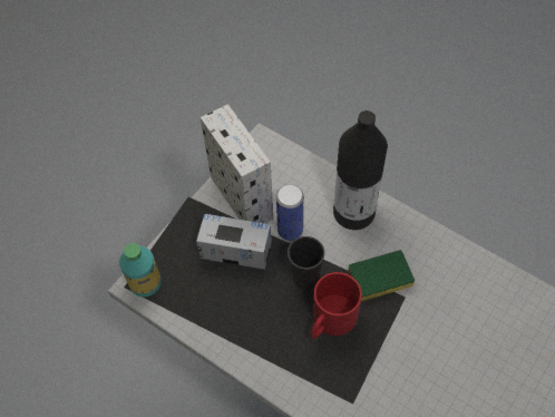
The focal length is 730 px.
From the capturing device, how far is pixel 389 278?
140.2cm

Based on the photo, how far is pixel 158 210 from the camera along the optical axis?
2.39m

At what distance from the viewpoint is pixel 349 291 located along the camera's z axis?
137.3cm

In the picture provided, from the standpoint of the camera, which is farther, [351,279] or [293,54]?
[293,54]

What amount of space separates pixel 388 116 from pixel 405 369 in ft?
4.58

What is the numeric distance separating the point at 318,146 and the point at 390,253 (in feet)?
3.69

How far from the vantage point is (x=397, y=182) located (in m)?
2.43

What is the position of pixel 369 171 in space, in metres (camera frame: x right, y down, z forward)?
(0.165, -0.067, 1.309)

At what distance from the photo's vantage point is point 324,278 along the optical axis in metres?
1.33

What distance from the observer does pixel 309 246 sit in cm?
138.0

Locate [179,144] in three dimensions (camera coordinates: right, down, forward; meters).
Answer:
(-0.336, -0.221, 2.527)

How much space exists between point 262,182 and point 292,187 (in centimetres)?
6.0

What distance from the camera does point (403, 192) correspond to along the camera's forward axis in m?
2.41

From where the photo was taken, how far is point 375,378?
132.4 cm

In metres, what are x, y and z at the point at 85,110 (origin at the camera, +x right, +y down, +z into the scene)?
(-0.681, -0.345, 2.612)

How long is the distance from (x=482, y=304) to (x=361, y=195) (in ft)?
1.04

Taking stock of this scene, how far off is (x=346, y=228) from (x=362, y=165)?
229 millimetres

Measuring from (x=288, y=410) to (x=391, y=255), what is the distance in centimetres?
36.3

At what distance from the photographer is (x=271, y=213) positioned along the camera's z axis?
1.48 meters
